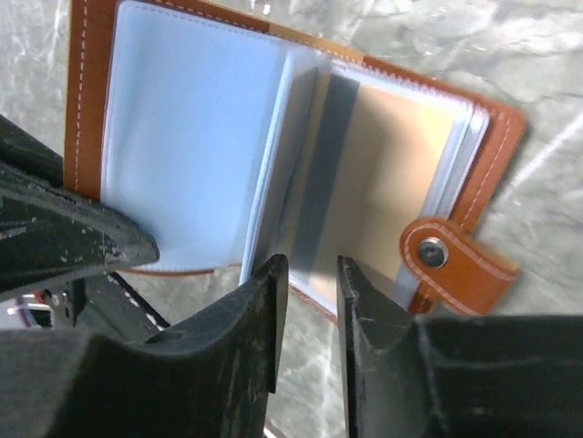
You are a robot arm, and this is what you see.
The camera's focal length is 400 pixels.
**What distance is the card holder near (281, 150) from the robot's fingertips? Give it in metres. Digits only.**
0.045

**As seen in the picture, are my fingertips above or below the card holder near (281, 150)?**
below

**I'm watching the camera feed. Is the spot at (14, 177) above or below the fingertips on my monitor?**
above

